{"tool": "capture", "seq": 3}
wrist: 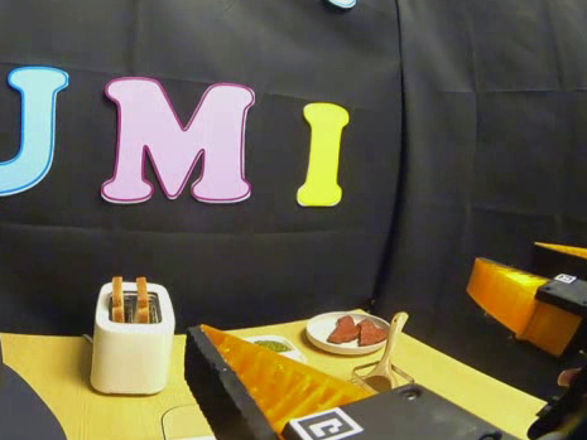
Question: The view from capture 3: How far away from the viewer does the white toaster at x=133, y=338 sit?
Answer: 555 mm.

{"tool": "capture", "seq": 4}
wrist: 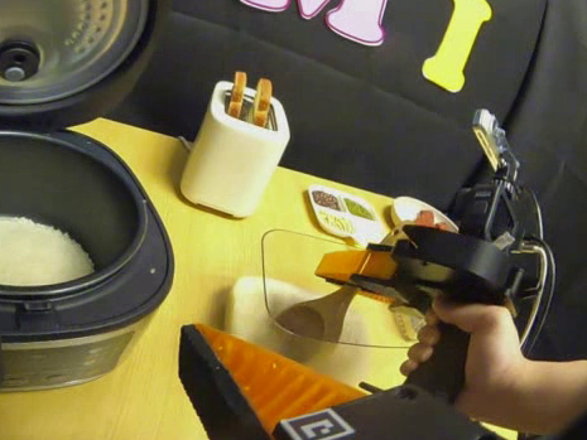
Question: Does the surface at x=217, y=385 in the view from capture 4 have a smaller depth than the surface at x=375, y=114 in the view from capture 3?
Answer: Yes.

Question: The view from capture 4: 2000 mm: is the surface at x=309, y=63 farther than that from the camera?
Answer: No.

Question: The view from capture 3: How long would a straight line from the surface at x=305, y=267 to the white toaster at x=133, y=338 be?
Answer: 635 mm.

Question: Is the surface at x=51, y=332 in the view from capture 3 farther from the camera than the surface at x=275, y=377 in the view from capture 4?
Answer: Yes.

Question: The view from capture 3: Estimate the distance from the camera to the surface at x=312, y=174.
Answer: 1095 mm.

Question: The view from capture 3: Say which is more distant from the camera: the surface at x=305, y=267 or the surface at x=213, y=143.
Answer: The surface at x=305, y=267.

